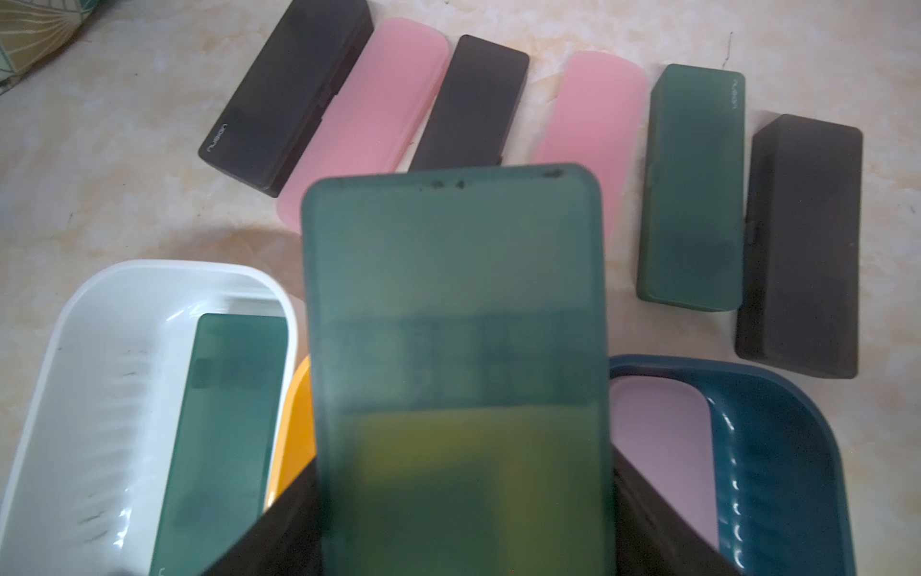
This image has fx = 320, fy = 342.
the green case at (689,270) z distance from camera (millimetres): 258
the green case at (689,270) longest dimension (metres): 0.205
